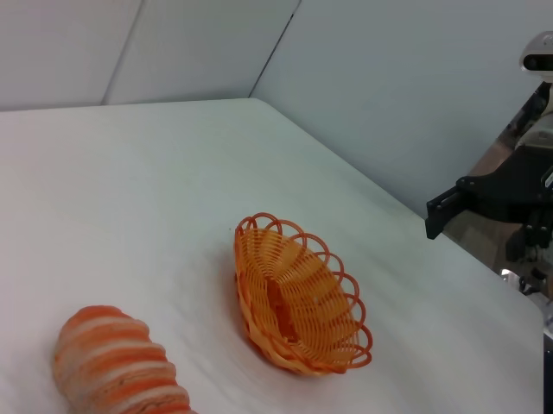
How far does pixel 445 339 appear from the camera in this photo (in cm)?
58.3

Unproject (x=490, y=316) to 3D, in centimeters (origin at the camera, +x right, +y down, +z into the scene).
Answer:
(28.3, 13.9, 68.5)

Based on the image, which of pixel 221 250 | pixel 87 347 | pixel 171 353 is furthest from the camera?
pixel 221 250

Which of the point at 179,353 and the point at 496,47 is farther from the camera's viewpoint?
the point at 496,47

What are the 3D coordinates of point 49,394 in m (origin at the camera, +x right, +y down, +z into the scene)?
(-0.130, 0.110, 0.313)

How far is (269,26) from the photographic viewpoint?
32.26 inches

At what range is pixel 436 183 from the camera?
0.850m

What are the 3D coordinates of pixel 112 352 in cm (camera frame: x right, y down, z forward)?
(-8.7, 7.9, 29.2)

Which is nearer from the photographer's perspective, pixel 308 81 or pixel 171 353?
pixel 171 353

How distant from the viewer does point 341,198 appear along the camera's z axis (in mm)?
754

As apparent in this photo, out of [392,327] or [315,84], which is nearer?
[392,327]

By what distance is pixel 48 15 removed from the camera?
0.472m

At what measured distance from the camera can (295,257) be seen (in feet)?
1.634

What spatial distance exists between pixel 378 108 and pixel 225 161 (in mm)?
316

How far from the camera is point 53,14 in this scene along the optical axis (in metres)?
0.475

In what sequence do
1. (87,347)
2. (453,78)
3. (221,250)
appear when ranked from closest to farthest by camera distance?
1. (87,347)
2. (221,250)
3. (453,78)

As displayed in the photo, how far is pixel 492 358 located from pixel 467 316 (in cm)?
6.3

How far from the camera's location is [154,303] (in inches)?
16.23

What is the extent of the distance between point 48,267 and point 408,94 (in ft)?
2.035

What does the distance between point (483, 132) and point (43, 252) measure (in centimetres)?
65.2

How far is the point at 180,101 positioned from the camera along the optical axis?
2.464 ft

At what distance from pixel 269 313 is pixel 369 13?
0.555 m

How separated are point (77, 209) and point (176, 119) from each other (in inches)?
10.57
